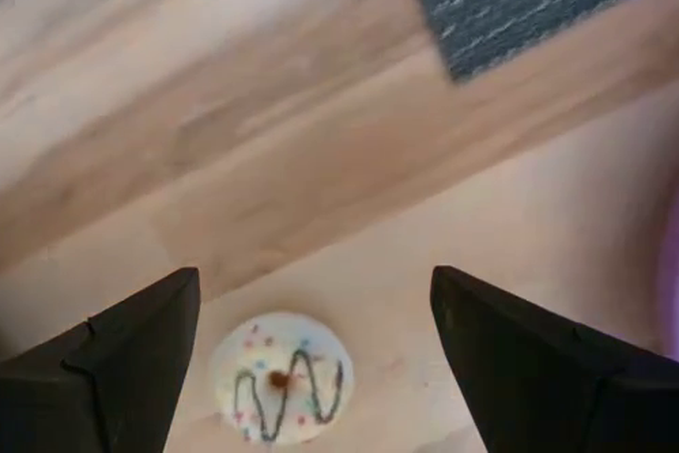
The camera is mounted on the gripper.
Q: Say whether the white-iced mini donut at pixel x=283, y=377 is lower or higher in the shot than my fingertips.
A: The white-iced mini donut at pixel x=283, y=377 is lower in the shot.
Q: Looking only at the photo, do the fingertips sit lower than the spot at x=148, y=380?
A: No.
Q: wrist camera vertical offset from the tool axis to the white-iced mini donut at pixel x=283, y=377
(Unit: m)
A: 0.065 metres down in the tool frame.
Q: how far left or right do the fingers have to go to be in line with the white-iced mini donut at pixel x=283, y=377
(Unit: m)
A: It comes to 0.009 metres to the left.
